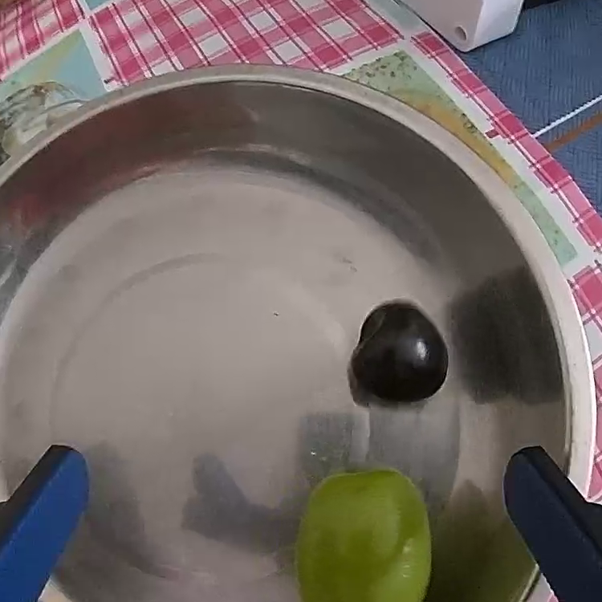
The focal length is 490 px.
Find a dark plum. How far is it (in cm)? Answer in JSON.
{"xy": [398, 364], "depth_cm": 13.6}
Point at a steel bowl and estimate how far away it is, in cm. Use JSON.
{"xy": [39, 176], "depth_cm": 16.9}
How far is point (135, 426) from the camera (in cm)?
16.4
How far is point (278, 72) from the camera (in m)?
0.155
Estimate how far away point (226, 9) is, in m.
0.214
